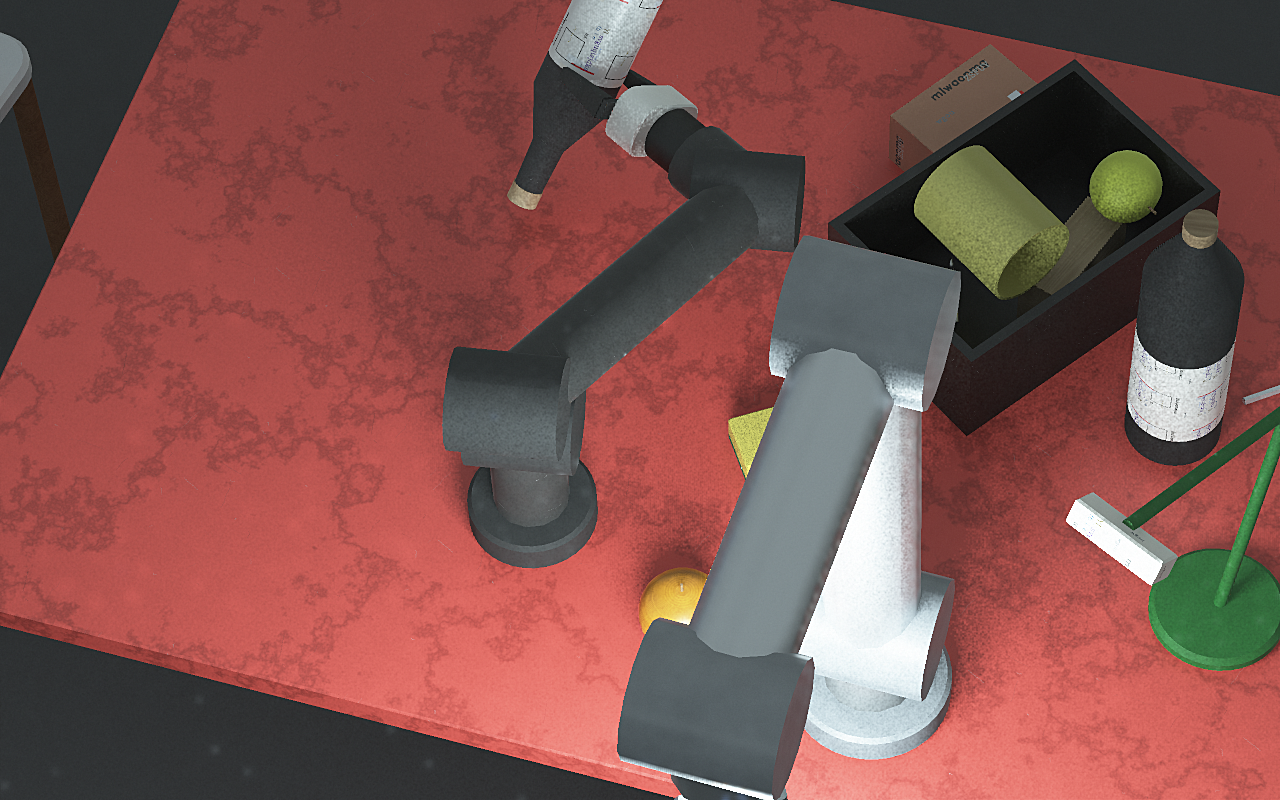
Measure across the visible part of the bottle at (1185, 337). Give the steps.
True size ≈ 8.7 cm
Opposite edges: (1135, 331), (1234, 343)
Apparent size = √((1234 − 1135)² + (343 − 331)²) = 100 px
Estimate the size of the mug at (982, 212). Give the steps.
True size ≈ 14.5 cm
Opposite edges: (937, 167), (1045, 275)
Apparent size = √((1045 − 937)² + (275 − 167)²) = 153 px
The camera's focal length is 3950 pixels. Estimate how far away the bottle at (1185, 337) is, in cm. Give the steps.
Depth = focal length × true size / apparent size = 3950 × 8.7 / 100 = 343.6 cm
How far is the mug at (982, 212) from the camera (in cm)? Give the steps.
Depth = focal length × true size / apparent size = 3950 × 14.5 / 153 = 374.3 cm
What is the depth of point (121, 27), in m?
4.947
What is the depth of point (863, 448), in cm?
288.7
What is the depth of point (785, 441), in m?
2.879
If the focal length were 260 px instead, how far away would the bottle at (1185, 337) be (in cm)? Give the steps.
Depth = focal length × true size / apparent size = 260 × 8.7 / 100 = 22.6 cm
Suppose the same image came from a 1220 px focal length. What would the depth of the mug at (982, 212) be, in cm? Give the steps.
Depth = focal length × true size / apparent size = 1220 × 14.5 / 153 = 115.6 cm
